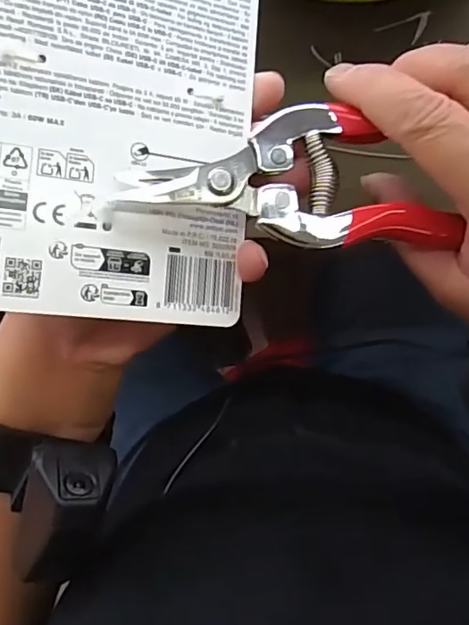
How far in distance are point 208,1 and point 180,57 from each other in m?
0.026

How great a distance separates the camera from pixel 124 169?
18.4 centimetres

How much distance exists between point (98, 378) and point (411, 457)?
0.640ft

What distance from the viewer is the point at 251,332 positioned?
1.030m

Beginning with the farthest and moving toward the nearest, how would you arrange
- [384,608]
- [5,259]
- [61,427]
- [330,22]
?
1. [330,22]
2. [61,427]
3. [384,608]
4. [5,259]

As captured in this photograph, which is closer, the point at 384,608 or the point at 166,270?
the point at 166,270

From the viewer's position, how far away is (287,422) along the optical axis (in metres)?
0.381

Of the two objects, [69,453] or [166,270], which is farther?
[69,453]

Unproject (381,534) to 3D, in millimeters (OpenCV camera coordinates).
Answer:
(65, 99, 251)

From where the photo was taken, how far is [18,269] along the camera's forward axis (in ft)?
0.566

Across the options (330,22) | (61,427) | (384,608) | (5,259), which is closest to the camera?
(5,259)

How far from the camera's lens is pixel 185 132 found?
193 mm

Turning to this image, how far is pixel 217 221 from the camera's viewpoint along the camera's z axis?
0.197 metres

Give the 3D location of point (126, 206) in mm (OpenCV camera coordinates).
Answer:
(-37, -37, 184)

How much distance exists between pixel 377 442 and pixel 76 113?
0.891ft

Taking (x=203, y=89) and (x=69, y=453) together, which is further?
(x=69, y=453)

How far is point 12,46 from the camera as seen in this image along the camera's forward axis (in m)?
0.172

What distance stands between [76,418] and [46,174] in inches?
4.51

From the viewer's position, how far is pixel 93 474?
0.215 metres

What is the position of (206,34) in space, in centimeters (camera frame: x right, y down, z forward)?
(-1.1, -10.4, 19.7)

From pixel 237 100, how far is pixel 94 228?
0.073m

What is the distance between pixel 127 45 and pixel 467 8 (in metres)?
0.230

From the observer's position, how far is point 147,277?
0.187m
